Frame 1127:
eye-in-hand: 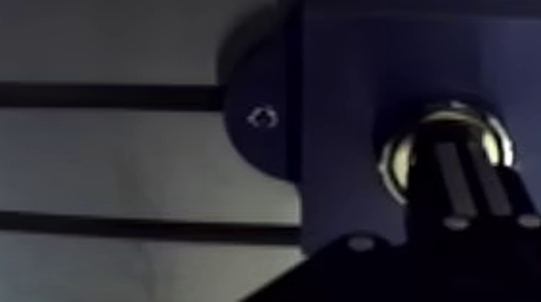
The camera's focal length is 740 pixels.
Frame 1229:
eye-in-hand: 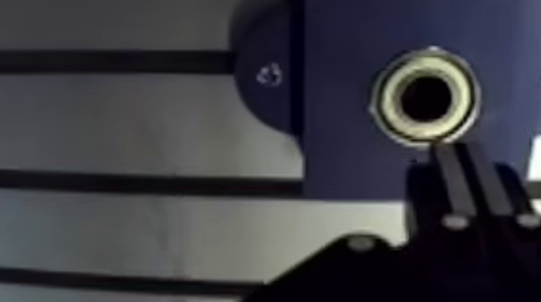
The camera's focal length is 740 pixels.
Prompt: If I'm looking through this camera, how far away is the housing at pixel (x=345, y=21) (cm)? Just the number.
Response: 20.9

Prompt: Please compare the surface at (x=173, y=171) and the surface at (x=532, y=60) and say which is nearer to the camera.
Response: surface at (x=532, y=60)

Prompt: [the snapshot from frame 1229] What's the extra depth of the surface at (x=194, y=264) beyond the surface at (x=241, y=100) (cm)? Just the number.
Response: 4.9

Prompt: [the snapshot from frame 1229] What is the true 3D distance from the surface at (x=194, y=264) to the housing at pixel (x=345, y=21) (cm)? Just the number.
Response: 12.7

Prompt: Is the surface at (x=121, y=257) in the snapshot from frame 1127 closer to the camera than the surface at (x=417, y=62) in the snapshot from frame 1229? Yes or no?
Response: No.

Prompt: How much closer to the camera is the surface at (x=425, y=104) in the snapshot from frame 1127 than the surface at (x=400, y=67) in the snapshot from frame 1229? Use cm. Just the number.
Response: 3.2

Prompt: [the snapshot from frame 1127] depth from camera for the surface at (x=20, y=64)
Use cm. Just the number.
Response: 21.3

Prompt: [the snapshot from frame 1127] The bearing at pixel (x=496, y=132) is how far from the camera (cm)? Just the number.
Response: 17.8

